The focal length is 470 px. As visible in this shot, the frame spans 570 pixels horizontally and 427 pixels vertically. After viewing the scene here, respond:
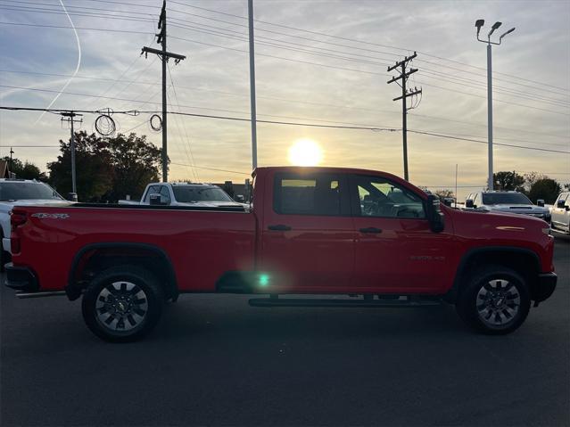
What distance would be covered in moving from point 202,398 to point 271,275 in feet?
6.08

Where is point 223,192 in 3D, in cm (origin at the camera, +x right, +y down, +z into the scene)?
(-184, -61, 1395)

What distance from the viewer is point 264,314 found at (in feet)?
21.6

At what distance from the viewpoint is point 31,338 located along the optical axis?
5503mm

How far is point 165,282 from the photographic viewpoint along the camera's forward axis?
220 inches

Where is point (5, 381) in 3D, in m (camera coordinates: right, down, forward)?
(-2.52, 1.52, 4.22)

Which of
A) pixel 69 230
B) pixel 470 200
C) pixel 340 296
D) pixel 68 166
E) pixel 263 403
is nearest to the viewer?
pixel 263 403

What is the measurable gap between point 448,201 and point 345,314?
3.48 metres

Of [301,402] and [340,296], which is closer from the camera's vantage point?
[301,402]

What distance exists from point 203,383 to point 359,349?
178 cm

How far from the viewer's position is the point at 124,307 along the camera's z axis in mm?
5314

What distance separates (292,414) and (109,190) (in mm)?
62241

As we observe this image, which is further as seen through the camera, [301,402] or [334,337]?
[334,337]

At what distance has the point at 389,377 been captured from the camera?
14.1ft

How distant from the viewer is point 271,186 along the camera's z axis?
218 inches

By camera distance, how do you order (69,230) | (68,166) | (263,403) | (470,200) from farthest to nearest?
(68,166)
(470,200)
(69,230)
(263,403)

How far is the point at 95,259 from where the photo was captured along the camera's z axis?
215 inches

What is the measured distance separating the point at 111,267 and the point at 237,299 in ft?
8.50

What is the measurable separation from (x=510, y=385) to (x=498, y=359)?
0.70m

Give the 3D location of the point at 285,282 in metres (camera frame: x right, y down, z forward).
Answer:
(0.01, 0.80, 5.43)

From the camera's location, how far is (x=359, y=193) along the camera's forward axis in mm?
5577

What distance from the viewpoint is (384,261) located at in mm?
5452

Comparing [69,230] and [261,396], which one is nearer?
[261,396]
